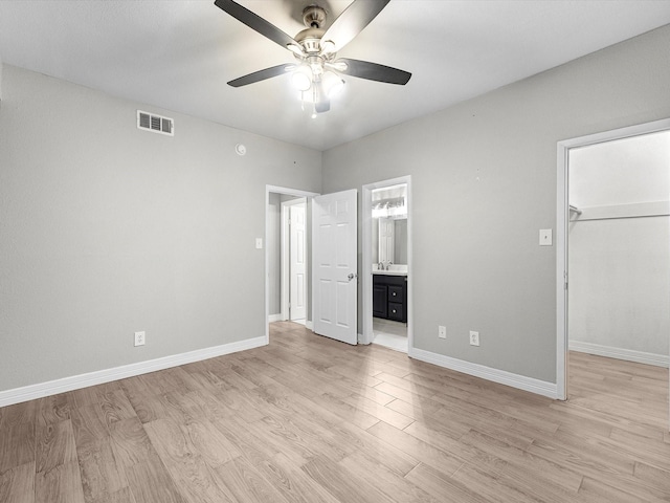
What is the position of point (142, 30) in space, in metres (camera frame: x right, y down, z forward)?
(-1.30, -1.49, 2.17)

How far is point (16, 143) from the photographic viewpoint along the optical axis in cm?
261

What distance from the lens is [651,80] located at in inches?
87.4

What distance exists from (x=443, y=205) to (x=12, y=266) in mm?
3885

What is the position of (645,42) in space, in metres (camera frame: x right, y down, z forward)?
(2.15, -1.45, 2.22)

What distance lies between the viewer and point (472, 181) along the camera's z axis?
3.18m

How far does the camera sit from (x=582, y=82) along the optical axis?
2498 mm

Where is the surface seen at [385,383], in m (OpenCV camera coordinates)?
(0.47, 1.21, 2.96)

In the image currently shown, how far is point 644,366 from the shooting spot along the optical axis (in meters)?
3.30

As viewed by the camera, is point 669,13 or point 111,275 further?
point 111,275

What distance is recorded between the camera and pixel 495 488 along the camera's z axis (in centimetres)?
163

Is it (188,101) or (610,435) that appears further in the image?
(188,101)

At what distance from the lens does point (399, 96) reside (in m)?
3.11

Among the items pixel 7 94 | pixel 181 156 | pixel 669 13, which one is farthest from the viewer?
pixel 181 156

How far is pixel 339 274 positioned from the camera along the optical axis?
437cm

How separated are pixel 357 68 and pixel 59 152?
267cm

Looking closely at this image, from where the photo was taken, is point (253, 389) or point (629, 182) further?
point (629, 182)

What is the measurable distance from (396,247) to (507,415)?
394 centimetres

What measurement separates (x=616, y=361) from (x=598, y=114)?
2654 mm

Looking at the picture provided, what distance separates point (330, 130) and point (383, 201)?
7.64ft

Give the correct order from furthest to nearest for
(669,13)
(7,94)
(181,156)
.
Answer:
(181,156) → (7,94) → (669,13)

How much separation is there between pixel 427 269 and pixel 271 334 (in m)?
2.48

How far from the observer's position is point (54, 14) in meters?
2.02
